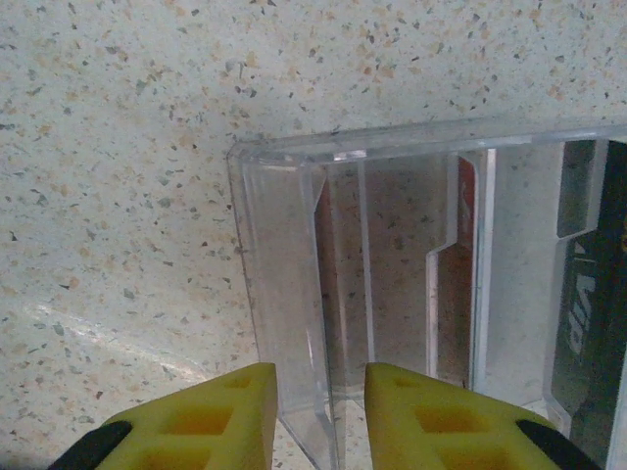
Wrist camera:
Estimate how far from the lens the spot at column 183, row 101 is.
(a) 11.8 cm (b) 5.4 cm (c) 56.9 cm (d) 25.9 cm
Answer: (a)
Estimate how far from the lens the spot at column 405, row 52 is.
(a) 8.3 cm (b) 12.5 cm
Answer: (b)
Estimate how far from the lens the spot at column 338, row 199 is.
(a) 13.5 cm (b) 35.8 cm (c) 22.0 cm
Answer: (a)
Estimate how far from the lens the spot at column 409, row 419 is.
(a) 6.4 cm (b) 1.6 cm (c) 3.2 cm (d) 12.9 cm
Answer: (a)
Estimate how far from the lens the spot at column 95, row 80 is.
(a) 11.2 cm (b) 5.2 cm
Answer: (a)
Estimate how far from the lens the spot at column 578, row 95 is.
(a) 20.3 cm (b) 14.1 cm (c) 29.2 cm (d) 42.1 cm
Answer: (b)
